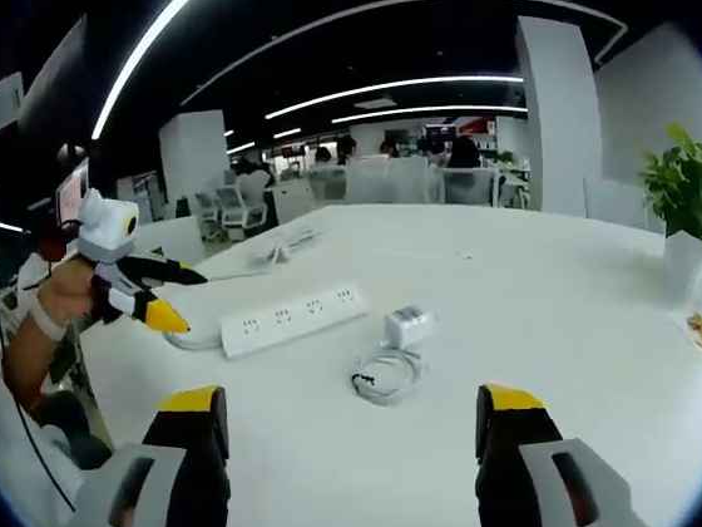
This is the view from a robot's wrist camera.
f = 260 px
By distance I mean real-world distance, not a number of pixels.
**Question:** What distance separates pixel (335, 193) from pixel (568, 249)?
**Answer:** The vector from pixel (335, 193) to pixel (568, 249) has a length of 2.0 metres.

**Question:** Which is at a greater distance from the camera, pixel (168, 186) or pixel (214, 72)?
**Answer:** In terms of distance to the camera, between pixel (168, 186) and pixel (214, 72) the larger belongs to pixel (168, 186).

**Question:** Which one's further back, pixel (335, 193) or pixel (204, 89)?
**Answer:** From the camera's viewpoint, the farther of pixel (335, 193) and pixel (204, 89) is pixel (204, 89).

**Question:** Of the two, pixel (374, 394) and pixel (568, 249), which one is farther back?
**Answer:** Between pixel (568, 249) and pixel (374, 394), the one that lies farther from the camera is pixel (568, 249).

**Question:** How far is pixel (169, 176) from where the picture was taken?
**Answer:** From where the picture was taken, pixel (169, 176) is about 3.9 metres away.

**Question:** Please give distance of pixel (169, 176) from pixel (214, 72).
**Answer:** In the real scene, pixel (169, 176) and pixel (214, 72) are separated by 2.1 metres, point to point.

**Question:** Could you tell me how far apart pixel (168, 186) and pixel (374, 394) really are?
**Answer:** Measured point to point, pixel (168, 186) and pixel (374, 394) are 5.3 metres apart.

